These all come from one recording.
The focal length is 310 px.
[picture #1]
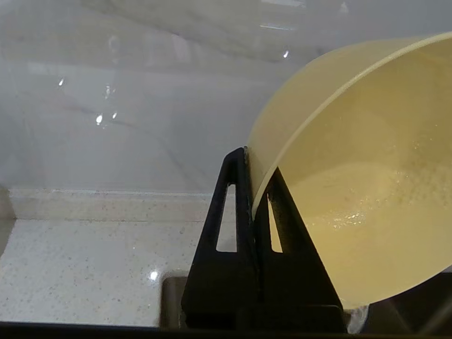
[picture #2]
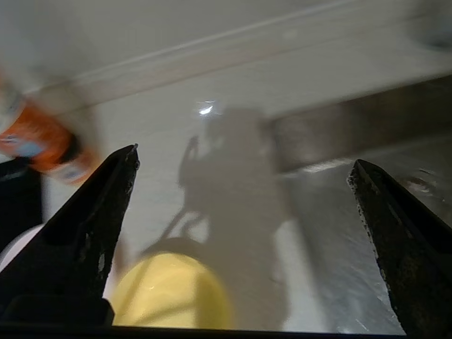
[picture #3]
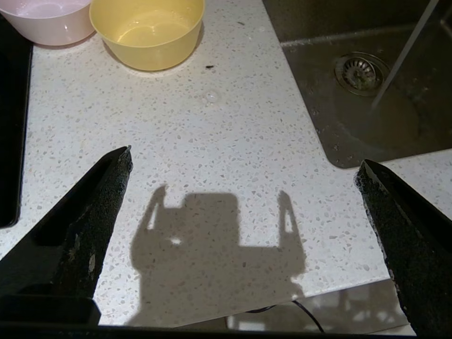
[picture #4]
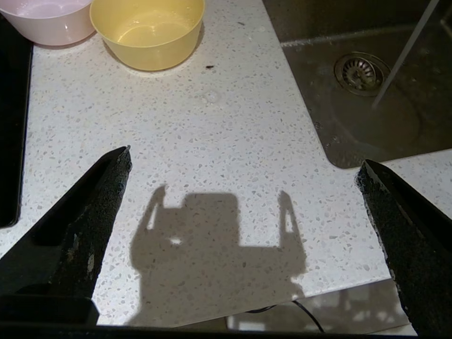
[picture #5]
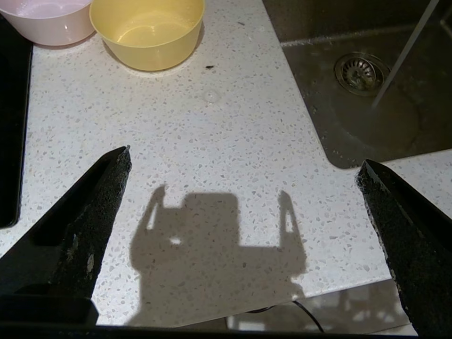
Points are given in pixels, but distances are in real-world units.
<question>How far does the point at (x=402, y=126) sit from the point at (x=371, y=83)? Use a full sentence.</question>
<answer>The distance separating the point at (x=371, y=83) and the point at (x=402, y=126) is roughly 11.0 centimetres.</answer>
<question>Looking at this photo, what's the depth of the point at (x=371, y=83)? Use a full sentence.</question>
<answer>Along the camera's viewing axis, the point at (x=371, y=83) is 62.1 centimetres out.</answer>
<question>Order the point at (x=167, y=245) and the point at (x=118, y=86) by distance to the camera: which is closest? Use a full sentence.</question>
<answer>Comparing the point at (x=167, y=245) and the point at (x=118, y=86), the smaller distance from the camera belongs to the point at (x=167, y=245).</answer>
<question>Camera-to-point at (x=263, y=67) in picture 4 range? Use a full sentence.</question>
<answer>Along the camera's viewing axis, the point at (x=263, y=67) in picture 4 is 35.3 centimetres out.</answer>
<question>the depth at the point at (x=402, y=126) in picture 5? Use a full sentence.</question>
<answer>The depth at the point at (x=402, y=126) in picture 5 is 57.6 centimetres.</answer>
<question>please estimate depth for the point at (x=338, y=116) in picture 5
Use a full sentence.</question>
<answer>Seen from the camera, the point at (x=338, y=116) in picture 5 lies at a depth of 58.4 centimetres.</answer>
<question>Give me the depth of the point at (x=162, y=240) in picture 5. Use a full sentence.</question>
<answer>The point at (x=162, y=240) in picture 5 has a depth from the camera of 26.4 centimetres.</answer>
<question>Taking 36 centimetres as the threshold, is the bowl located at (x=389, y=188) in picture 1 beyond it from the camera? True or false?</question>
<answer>False.</answer>
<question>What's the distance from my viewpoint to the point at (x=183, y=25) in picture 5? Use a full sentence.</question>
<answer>Looking through the camera, the point at (x=183, y=25) in picture 5 is about 37.6 centimetres away.</answer>
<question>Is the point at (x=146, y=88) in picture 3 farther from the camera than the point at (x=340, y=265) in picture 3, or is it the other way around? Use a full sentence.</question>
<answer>From the camera's viewpoint, the farther of the point at (x=146, y=88) in picture 3 and the point at (x=340, y=265) in picture 3 is the point at (x=146, y=88) in picture 3.</answer>
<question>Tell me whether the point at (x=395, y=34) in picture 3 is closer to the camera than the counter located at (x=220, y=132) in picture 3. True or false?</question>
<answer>False.</answer>
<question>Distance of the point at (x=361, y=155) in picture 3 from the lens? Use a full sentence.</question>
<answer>Judging by eye, the point at (x=361, y=155) in picture 3 is 54.8 centimetres from the camera.</answer>
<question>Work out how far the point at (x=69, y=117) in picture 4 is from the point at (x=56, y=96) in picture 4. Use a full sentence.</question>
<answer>The direct distance between the point at (x=69, y=117) in picture 4 and the point at (x=56, y=96) in picture 4 works out to 3.5 centimetres.</answer>
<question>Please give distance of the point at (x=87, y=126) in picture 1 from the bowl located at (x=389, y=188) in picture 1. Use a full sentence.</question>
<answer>In the real scene, the point at (x=87, y=126) in picture 1 and the bowl located at (x=389, y=188) in picture 1 are separated by 38.4 centimetres, point to point.</answer>
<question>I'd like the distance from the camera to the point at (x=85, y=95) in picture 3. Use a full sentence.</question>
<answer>The z-distance from the camera to the point at (x=85, y=95) in picture 3 is 33.8 centimetres.</answer>
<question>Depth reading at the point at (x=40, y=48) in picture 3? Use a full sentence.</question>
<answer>From the lens, the point at (x=40, y=48) in picture 3 is about 36.5 centimetres away.</answer>
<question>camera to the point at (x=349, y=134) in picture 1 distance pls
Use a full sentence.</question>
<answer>Seen from the camera, the point at (x=349, y=134) in picture 1 lies at a depth of 16.3 centimetres.</answer>
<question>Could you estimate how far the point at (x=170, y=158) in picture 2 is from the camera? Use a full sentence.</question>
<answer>Judging by eye, the point at (x=170, y=158) in picture 2 is 40.5 centimetres from the camera.</answer>
